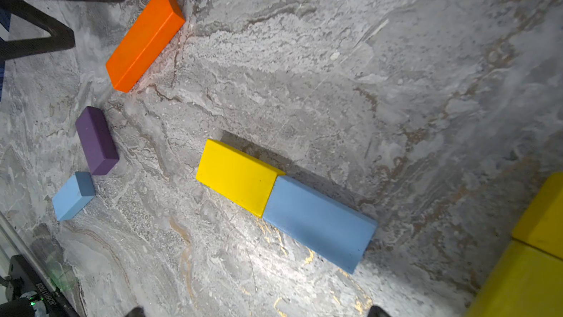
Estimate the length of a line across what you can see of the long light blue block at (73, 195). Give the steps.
True span ~ 3.2 cm
Edge pixels: (63, 185), (83, 206)
Span in the image = sqrt((83 - 63)**2 + (206 - 185)**2) = 29 px
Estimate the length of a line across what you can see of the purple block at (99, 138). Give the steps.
True span ~ 3.1 cm
Edge pixels: (82, 145), (110, 135)
Span in the image = sqrt((110 - 82)**2 + (145 - 135)**2) = 30 px
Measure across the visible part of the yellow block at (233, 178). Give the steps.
True span ~ 3.1 cm
Edge pixels: (224, 196), (247, 154)
Span in the image = sqrt((247 - 224)**2 + (196 - 154)**2) = 48 px
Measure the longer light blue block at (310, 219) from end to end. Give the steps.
True span ~ 6.0 cm
Edge pixels: (269, 198), (365, 248)
Span in the image = sqrt((365 - 269)**2 + (248 - 198)**2) = 108 px
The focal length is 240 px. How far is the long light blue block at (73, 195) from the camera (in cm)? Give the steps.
Distance = focal length * true span / span in the image = 240 * 3.2 / 29 = 26.5 cm
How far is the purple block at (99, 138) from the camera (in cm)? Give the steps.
Distance = focal length * true span / span in the image = 240 * 3.1 / 30 = 24.8 cm
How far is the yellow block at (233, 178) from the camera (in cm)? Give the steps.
Distance = focal length * true span / span in the image = 240 * 3.1 / 48 = 15.5 cm
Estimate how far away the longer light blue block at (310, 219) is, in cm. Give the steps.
Distance = focal length * true span / span in the image = 240 * 6.0 / 108 = 13.3 cm
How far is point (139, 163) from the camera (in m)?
0.231
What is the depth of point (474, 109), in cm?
11.6
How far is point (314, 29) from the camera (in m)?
0.154
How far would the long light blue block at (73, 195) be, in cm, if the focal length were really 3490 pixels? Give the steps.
Distance = focal length * true span / span in the image = 3490 * 3.2 / 29 = 385.1 cm
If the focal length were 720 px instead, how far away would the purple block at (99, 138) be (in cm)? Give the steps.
Distance = focal length * true span / span in the image = 720 * 3.1 / 30 = 74.4 cm
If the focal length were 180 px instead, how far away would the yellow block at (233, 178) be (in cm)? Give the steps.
Distance = focal length * true span / span in the image = 180 * 3.1 / 48 = 11.6 cm
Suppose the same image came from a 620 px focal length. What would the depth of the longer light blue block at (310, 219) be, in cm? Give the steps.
Distance = focal length * true span / span in the image = 620 * 6.0 / 108 = 34.4 cm
